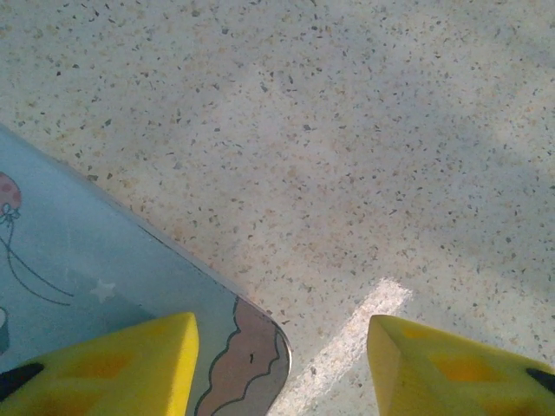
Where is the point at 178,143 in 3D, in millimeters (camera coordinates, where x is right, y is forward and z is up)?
(-50, 171, 32)

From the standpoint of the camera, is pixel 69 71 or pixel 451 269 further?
pixel 451 269

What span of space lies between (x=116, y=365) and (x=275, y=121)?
0.141 meters

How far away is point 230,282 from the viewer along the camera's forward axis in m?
0.171

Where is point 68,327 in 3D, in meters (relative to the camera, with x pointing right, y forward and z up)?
(-0.055, 0.088, -0.031)

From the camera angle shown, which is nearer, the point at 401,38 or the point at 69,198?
the point at 69,198

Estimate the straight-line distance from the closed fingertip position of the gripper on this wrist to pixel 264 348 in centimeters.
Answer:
1.0

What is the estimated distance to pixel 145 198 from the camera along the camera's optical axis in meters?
0.165

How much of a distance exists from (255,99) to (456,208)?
0.135m

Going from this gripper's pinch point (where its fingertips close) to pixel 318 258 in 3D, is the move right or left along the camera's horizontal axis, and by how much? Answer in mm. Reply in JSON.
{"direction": "right", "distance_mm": 21}

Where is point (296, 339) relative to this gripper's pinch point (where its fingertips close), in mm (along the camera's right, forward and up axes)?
(8, 83, -35)

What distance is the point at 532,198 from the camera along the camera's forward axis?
21.4cm

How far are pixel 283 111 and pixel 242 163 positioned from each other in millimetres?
37

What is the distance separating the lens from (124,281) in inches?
3.60

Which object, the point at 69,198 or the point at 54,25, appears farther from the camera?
the point at 54,25

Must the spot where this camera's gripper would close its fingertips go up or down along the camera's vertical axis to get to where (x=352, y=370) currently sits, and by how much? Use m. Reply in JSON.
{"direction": "down", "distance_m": 0.054}

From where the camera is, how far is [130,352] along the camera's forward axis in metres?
0.070

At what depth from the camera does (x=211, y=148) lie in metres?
0.174

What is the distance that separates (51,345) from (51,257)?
23mm

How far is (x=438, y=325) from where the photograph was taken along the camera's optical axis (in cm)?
19.4

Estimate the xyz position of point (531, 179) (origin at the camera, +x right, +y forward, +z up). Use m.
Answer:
(0.163, 0.215, 0.018)

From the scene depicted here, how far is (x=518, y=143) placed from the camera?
0.706 ft

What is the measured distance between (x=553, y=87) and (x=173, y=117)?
0.247 metres

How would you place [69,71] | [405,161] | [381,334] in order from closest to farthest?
[381,334] < [69,71] < [405,161]

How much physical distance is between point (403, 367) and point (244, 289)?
0.113 m

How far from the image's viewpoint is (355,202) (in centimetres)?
18.9

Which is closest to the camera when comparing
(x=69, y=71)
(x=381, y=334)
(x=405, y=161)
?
(x=381, y=334)
